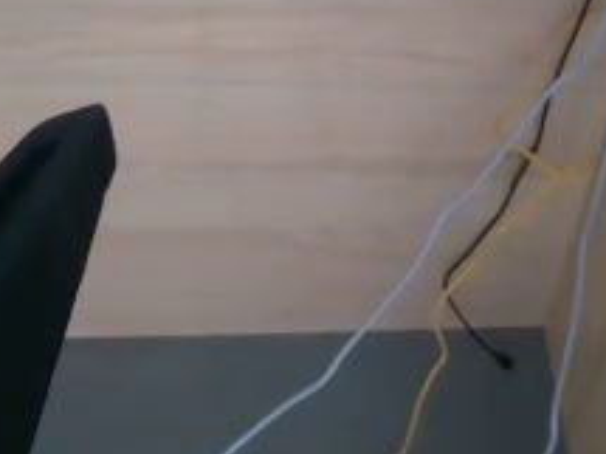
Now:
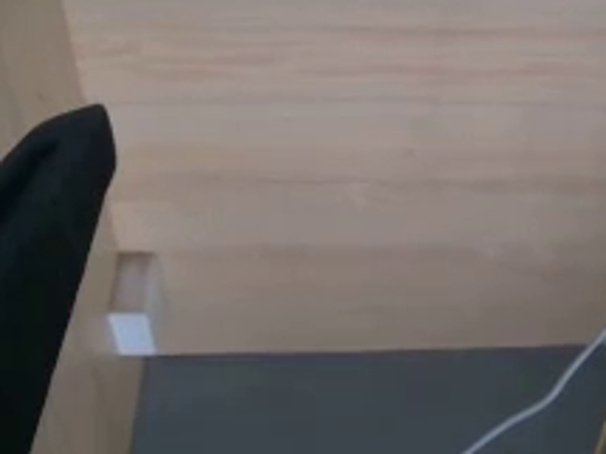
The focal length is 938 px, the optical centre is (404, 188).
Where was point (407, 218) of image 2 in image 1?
[209, 197]
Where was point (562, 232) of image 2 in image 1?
[371, 214]
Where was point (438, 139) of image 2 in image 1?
[219, 119]
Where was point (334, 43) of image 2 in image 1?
[88, 23]
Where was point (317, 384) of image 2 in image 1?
[147, 362]
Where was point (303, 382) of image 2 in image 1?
[134, 359]
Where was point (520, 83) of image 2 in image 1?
[287, 63]
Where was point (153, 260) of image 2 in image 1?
out of view
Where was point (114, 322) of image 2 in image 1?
out of view
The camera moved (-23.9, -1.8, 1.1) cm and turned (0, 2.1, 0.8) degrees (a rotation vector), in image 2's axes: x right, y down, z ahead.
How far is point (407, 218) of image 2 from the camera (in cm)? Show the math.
Same point in image 1: (209, 197)
Lens distortion: small
Corrected for the turn = (209, 197) rotated by (0, -2.1, -0.8) degrees = (173, 200)
Parallax in x = 173 - 407 = -234 px
Pixels from centre = 173 - 404 = -231 px
Depth = (focal length * move right - pixels from centre * move ahead) / parallax = (938 * (-23.9) - (-231) * 1.1) / (-234) = (-22418.2 - (-254.1)) / (-234) = -22164.1 / (-234) = 94.7 cm
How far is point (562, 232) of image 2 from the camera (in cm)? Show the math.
Same point in image 1: (371, 214)
Lens distortion: small
Corrected for the turn = (371, 214) rotated by (0, -2.1, -0.8) degrees = (337, 215)
Parallax in x = 337 - 562 = -225 px
Pixels from centre = 337 - 404 = -67 px
Depth = (focal length * move right - pixels from centre * move ahead) / parallax = (938 * (-23.9) - (-67) * 1.1) / (-225) = (-22418.2 - (-73.7)) / (-225) = -22344.5 / (-225) = 99.3 cm
